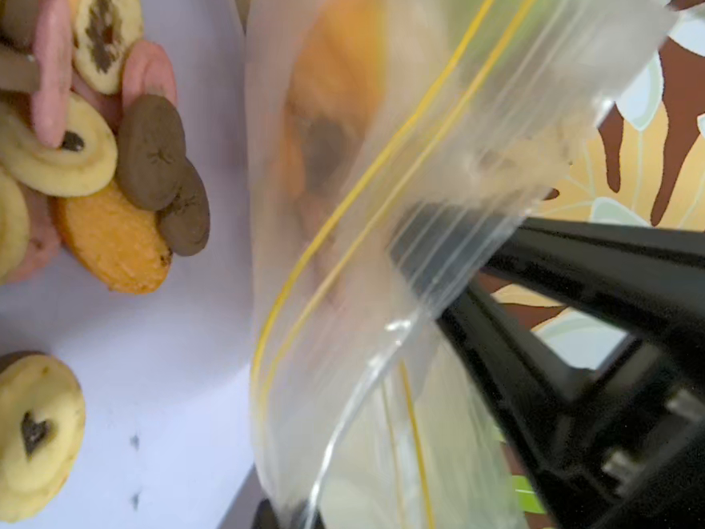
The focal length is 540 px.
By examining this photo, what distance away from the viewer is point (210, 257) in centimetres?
18.3

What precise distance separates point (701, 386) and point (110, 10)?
5.93 inches

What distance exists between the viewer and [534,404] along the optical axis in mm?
142

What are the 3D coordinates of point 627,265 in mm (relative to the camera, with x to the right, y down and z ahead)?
(56, 0, 120)

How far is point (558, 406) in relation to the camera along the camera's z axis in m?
0.146

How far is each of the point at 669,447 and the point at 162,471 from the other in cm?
12.6

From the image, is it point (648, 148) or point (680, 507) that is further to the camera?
point (648, 148)

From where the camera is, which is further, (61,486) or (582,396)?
(582,396)

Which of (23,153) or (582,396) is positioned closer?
(23,153)

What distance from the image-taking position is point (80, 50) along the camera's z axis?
12.0cm

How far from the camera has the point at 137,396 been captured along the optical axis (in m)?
0.149

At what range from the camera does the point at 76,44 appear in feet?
0.390

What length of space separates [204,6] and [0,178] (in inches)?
4.31

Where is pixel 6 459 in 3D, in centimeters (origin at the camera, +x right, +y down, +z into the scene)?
(-6.8, 3.6, 10.0)

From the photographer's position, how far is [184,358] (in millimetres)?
168

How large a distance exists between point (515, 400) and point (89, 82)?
0.129 m

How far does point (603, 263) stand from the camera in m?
0.120

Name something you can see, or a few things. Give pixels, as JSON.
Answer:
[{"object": "ziploc bag", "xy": [418, 154]}]
